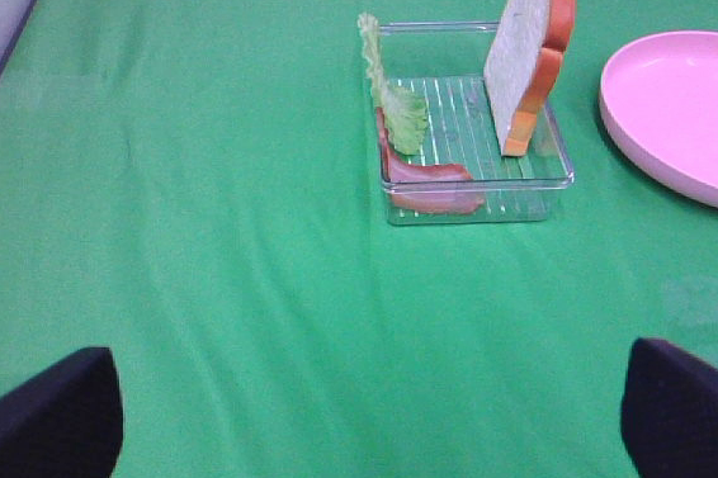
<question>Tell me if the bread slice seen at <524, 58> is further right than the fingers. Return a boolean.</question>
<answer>true</answer>
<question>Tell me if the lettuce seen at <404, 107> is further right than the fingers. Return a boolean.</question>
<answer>true</answer>
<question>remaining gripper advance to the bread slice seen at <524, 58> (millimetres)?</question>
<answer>Something like 369 millimetres.</answer>
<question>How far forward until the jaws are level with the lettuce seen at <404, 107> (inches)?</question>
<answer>About 17.0 inches.</answer>
